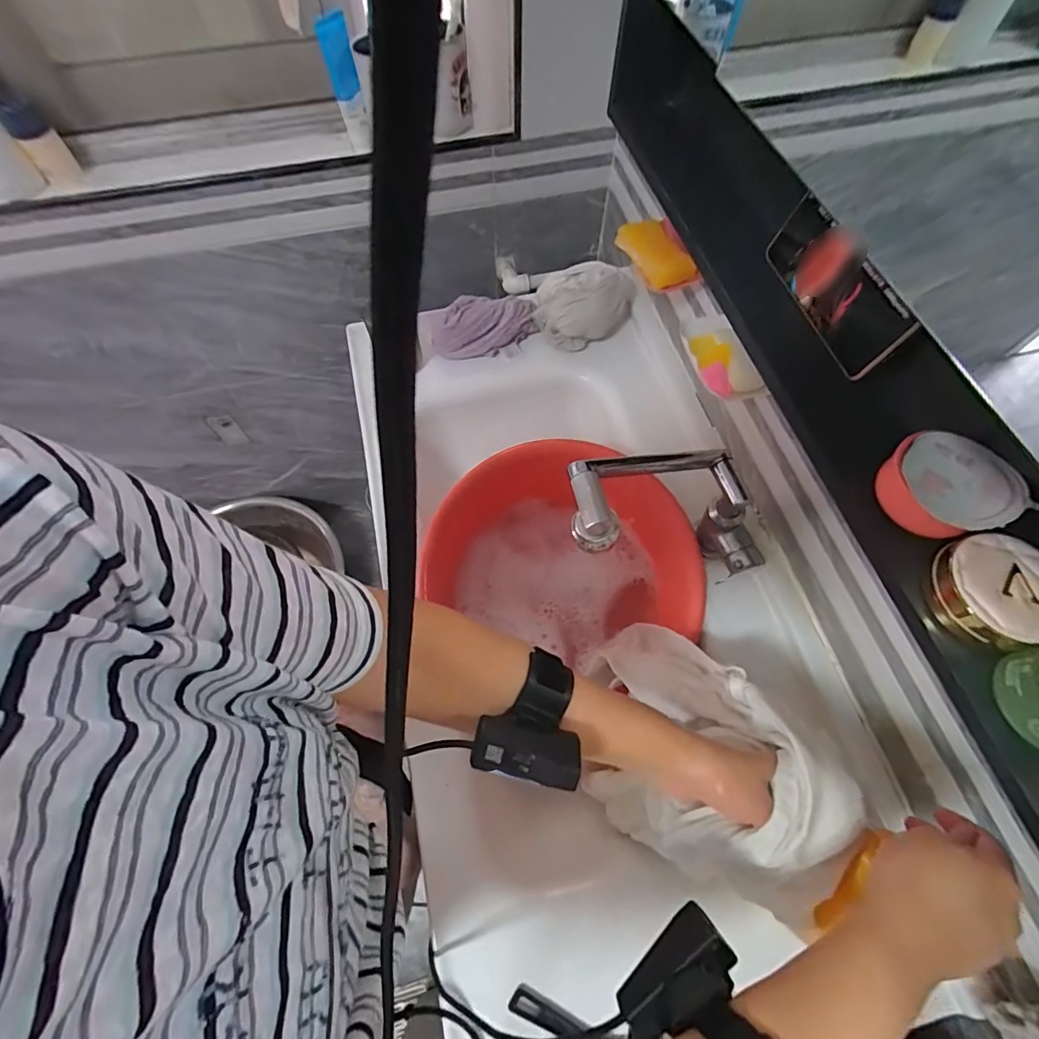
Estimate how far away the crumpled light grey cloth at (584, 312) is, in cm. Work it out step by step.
Edge pixels: (533, 297), (634, 297)
Physical size ≈ 17.4 cm
Apparent size = 634 − 533 = 101 px
Focal length ≈ 500 px
Depth = focal length × physical size / apparent size = 500 × 17.4 / 101 = 86.1 cm
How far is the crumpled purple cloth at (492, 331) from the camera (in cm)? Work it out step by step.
Edge pixels: (432, 330), (539, 330)
Physical size ≈ 18.3 cm
Apparent size = 539 − 432 = 107 px
Depth = focal length × physical size / apparent size = 500 × 18.3 / 107 = 85.5 cm
